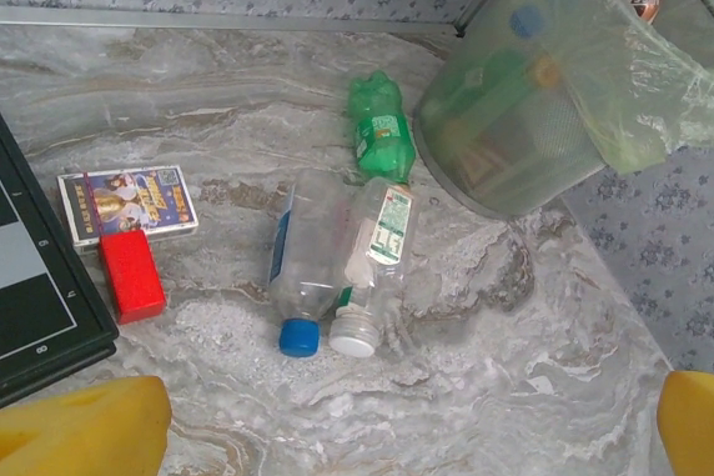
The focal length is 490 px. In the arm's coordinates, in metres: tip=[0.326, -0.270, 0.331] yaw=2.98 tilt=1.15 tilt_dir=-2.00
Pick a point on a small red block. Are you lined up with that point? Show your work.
Small red block: pixel (130, 266)
Going straight down, the gripper lands: below the picture
Offset right in the picture ~ -0.073 m
Offset up in the picture ~ 0.148 m
Picture right, in the arm's axes = (cos(yaw), sin(yaw)) = (cos(2.98), sin(2.98)) = (-0.987, 0.161)
Picture up, in the arm's axes = (-sin(yaw), cos(yaw)) = (-0.161, -0.987)
Move = offset right * picture right + offset up * picture up = -0.073 * (-0.987, 0.161) + 0.148 * (-0.161, -0.987) = (0.048, -0.158) m
Target = tip + move = (0.326, -0.270) + (0.048, -0.158) = (0.374, -0.428) m
Length of the move = sqrt(0.048**2 + (-0.158)**2) = 0.165 m
Lined up (within 0.02 m)? 0.165 >= 0.02, so no
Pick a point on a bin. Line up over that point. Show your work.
Bin: pixel (561, 86)
Going straight down, the gripper lands: below the picture
Offset right in the picture ~ 0.213 m
Offset up in the picture ~ 0.330 m
Picture right, in the arm's axes = (cos(yaw), sin(yaw)) = (cos(2.98), sin(2.98)) = (-0.987, 0.161)
Picture up, in the arm's axes = (-sin(yaw), cos(yaw)) = (-0.161, -0.987)
Move = offset right * picture right + offset up * picture up = 0.213 * (-0.987, 0.161) + 0.330 * (-0.161, -0.987) = (-0.263, -0.291) m
Target = tip + move = (0.326, -0.270) + (-0.263, -0.291) = (0.063, -0.561) m
Length of the move = sqrt((-0.263)**2 + (-0.291)**2) = 0.392 m
Lined up before the move (within 0.02 m)? 0.392 >= 0.02, so no
